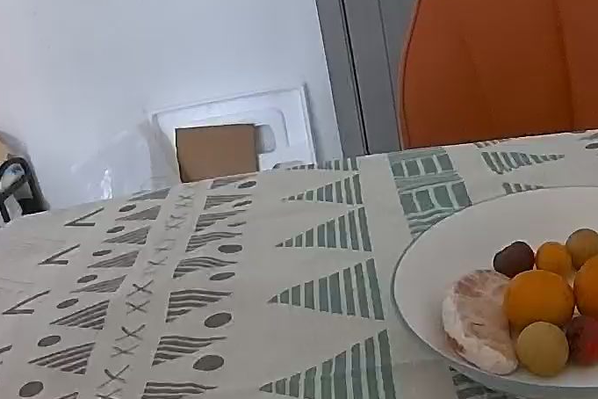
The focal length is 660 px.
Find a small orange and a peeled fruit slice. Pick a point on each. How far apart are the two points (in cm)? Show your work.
Small orange: pixel (536, 297), depth ≈ 33.4 cm
Peeled fruit slice: pixel (472, 308), depth ≈ 35.0 cm
Offset across the image ≈ 3.2 cm
Depth offset = 35.0 − 33.4 = 1.6 cm
Straight-line distance = √(offset across the image² + depth offset²) = √(3.2² + 1.6²) = 3.6 cm
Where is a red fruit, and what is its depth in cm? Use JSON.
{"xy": [589, 341], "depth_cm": 31.2}
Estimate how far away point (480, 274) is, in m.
0.380
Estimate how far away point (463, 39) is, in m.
0.812
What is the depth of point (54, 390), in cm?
39.0
